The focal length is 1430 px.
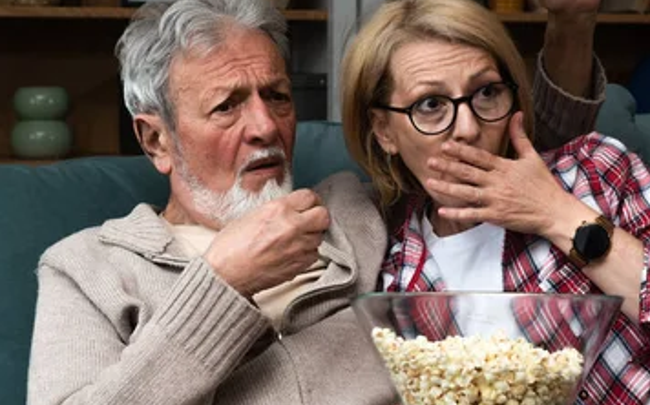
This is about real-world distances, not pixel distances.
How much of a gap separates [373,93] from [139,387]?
53 centimetres

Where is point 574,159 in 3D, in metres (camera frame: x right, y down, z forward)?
(0.30, -0.05, 1.74)

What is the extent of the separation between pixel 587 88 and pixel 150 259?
1.96ft

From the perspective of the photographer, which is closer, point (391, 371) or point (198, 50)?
point (391, 371)

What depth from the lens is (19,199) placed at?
1854 mm

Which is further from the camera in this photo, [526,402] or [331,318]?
[331,318]

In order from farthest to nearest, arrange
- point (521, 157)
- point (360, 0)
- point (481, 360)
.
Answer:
1. point (360, 0)
2. point (521, 157)
3. point (481, 360)

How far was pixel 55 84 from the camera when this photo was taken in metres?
3.59

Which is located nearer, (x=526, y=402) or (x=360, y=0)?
(x=526, y=402)

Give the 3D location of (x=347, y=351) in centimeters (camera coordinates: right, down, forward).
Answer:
(3, 17, 168)

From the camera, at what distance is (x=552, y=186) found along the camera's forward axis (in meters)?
1.63

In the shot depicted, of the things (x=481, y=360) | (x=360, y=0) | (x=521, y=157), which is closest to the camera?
(x=481, y=360)

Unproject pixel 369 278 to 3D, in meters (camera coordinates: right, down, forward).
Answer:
(0.05, 0.09, 1.74)

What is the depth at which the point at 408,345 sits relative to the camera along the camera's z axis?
53.1 inches

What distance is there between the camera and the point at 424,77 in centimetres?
171

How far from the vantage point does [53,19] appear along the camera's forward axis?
11.6ft

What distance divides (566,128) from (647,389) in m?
0.38

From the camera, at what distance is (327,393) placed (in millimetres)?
1621

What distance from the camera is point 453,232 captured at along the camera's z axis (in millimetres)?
1768

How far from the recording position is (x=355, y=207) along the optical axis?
1.84 m

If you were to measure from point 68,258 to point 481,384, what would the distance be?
602 millimetres

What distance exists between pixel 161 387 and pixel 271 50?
21.0 inches

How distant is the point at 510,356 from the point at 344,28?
210 centimetres
